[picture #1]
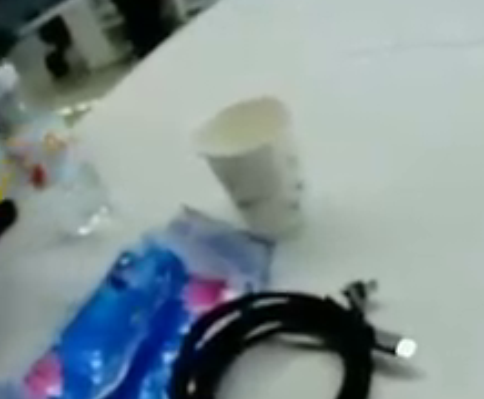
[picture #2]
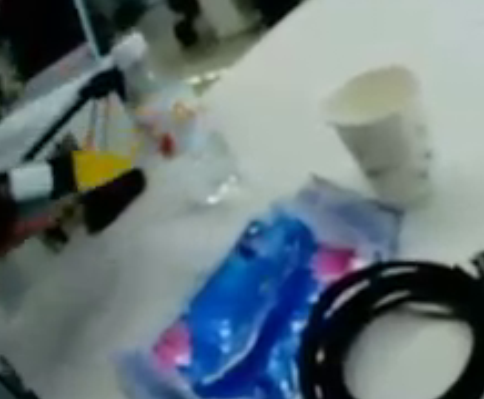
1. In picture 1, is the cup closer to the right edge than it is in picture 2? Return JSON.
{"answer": "no"}
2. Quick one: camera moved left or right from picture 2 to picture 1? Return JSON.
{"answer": "right"}
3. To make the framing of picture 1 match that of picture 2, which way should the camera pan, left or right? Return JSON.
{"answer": "left"}
